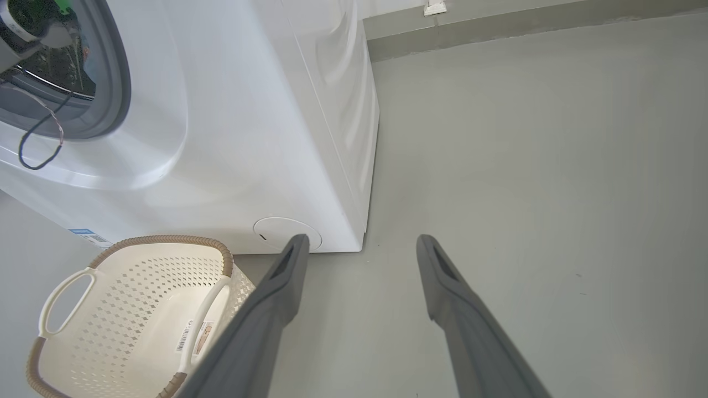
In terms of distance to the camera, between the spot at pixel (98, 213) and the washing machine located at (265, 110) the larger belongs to the spot at pixel (98, 213).
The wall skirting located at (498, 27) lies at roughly 78.5 centimetres from the camera.
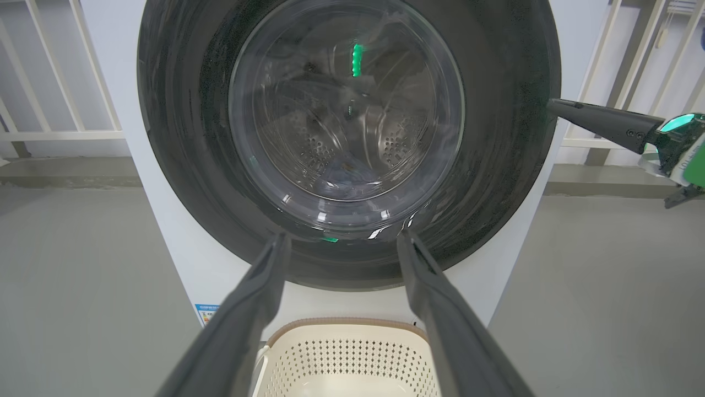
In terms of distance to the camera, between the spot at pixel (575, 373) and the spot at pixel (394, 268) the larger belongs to the spot at pixel (575, 373).
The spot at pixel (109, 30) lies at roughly 27.4 centimetres from the camera.
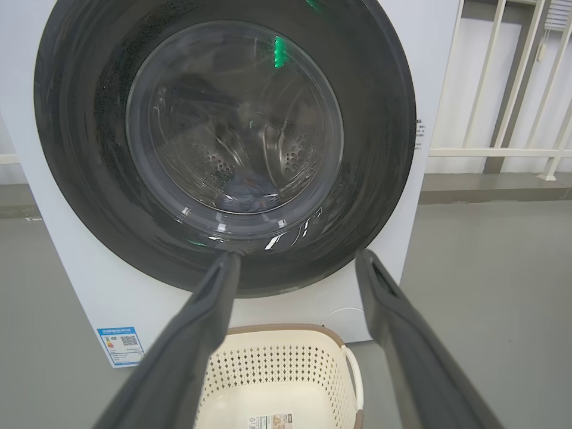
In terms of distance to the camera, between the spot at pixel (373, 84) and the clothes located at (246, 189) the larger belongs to the clothes located at (246, 189).
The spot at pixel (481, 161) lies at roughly 145.6 centimetres from the camera.
